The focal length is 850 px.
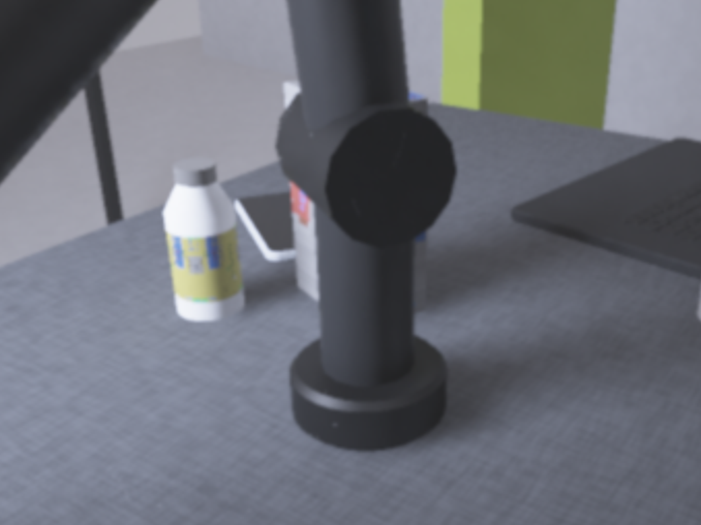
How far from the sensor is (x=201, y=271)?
25.33 inches

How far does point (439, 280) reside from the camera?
0.71m

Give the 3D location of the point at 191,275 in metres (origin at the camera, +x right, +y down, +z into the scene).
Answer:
(-0.118, 0.010, 0.646)

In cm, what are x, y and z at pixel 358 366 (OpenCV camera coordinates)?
(0.5, 6.1, 49.7)

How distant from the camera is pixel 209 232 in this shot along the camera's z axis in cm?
63.3

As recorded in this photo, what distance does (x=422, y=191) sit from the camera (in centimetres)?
44.9

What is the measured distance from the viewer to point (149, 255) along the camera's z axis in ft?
2.55

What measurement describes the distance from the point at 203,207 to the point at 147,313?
105mm

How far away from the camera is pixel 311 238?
66.5 centimetres

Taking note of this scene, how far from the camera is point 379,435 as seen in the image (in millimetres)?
492

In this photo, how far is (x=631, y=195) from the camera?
0.86 metres

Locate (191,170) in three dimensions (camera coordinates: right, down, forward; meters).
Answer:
(-0.113, -0.065, 0.622)

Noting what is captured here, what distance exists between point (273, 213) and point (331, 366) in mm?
356

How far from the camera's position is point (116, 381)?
58.5 centimetres
